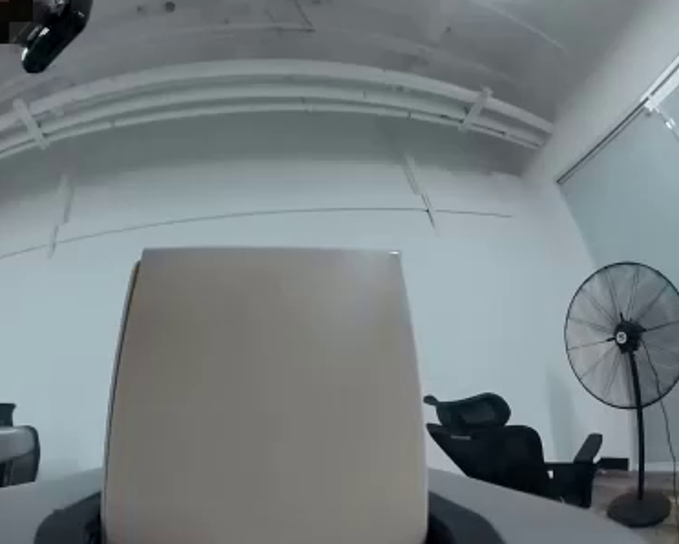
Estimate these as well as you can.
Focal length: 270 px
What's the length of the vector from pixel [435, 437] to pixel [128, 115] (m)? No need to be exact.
Approx. 2.30 metres.

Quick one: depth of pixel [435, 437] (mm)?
Approx. 1076 millimetres.

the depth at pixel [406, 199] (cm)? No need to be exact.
Approx. 199 centimetres.

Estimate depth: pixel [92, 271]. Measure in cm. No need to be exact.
Approx. 111 centimetres.

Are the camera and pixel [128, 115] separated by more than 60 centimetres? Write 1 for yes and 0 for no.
1

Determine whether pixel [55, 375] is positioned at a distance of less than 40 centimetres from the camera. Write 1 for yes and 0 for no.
0

